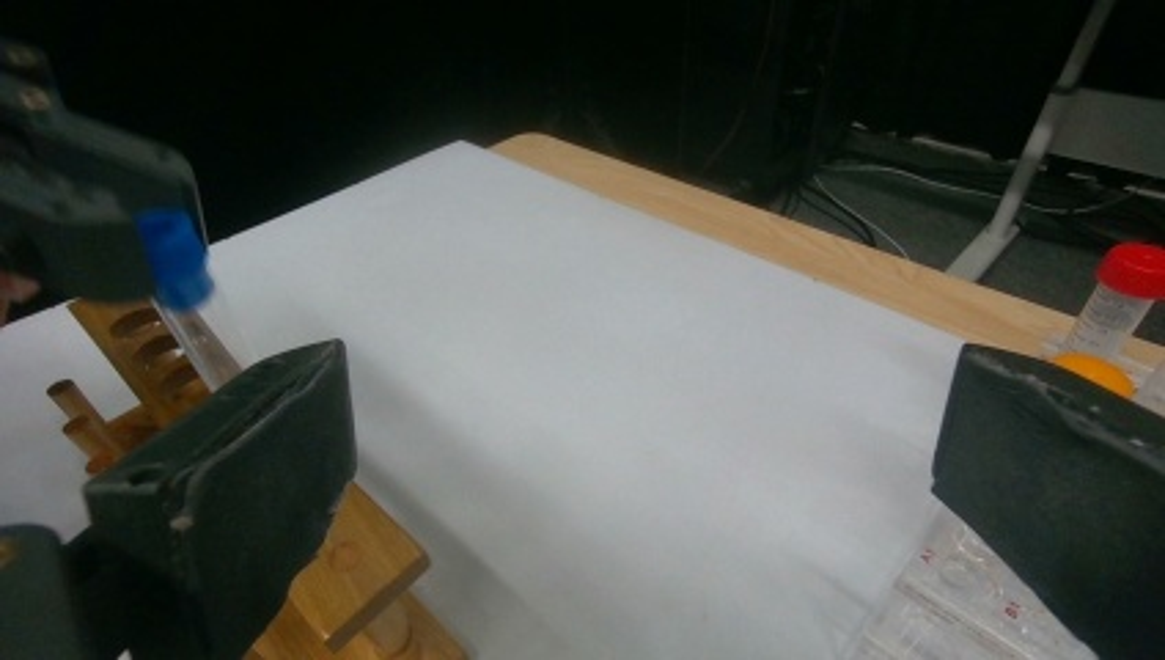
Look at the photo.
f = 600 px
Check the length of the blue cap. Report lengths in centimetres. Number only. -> 2.2
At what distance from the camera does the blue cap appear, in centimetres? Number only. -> 13.4
